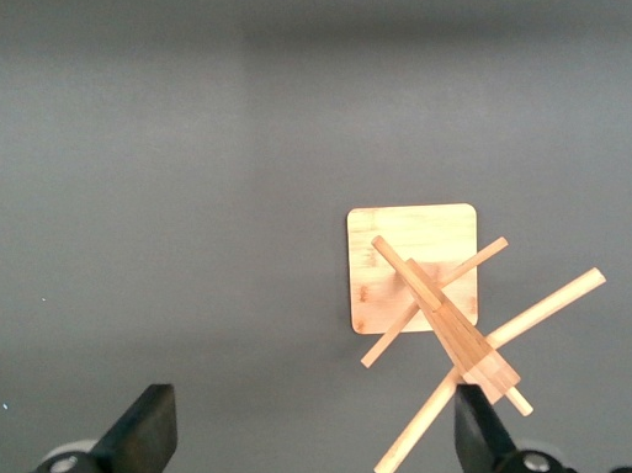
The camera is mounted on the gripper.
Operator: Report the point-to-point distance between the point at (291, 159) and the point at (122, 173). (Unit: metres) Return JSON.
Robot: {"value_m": 0.215}
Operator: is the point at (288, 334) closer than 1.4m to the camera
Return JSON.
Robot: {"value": true}
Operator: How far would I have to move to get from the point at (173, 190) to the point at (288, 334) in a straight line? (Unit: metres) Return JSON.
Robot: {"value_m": 0.237}
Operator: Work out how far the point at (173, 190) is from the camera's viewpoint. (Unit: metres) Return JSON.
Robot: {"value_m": 0.612}
